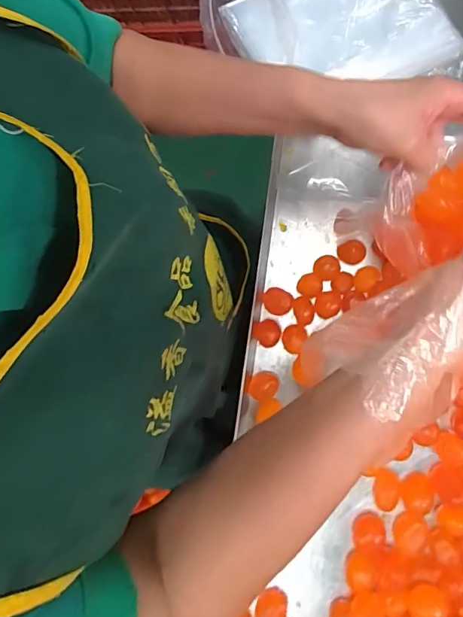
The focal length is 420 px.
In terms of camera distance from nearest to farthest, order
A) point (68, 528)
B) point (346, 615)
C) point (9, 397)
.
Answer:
point (9, 397) < point (68, 528) < point (346, 615)

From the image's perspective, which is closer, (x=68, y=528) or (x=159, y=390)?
(x=68, y=528)

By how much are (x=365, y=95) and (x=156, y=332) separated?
7.88 inches

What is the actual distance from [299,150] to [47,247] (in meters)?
0.36

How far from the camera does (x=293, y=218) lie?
0.50 meters

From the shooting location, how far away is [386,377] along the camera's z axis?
243 mm

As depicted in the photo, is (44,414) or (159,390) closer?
(44,414)

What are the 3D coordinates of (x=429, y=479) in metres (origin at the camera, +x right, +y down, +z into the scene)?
(0.208, 0.165, 0.465)

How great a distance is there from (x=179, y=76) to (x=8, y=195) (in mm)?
153

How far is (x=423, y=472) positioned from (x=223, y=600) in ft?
0.92

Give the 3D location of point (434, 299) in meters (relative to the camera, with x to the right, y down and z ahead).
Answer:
(0.121, -0.007, 0.241)

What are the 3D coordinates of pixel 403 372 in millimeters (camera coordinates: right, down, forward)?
(99, 33, 242)

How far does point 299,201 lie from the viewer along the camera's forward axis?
1.631 feet

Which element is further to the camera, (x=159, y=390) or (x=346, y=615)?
(x=346, y=615)

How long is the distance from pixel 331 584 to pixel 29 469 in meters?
0.40

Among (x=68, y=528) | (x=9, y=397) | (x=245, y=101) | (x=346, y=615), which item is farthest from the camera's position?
(x=346, y=615)

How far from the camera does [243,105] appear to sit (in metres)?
0.29

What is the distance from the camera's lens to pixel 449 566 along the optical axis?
457 mm

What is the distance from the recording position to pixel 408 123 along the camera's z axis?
24.0 cm

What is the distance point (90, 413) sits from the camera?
23.7 centimetres

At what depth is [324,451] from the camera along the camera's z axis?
0.865 ft

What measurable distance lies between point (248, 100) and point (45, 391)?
21.5 centimetres

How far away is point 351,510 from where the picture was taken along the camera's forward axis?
48.5 cm
